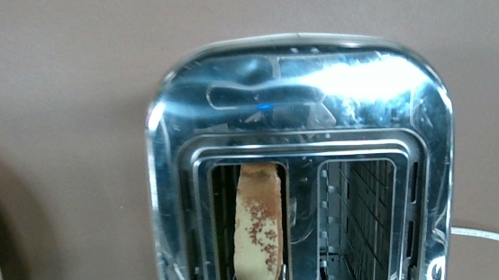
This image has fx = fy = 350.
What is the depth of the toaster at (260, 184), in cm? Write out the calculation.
Actual size ≈ 14.6 cm
Opposite edges: (149, 176), (451, 199)
Size in pixels = √((451 - 149)² + (199 - 176)²) = 303 px
Distance from the camera = focal length × actual size / size in pixels = 350 × 14.6 / 303 = 16.9 cm
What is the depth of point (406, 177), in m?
0.167
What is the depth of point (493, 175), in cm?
36.4
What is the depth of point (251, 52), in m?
0.158
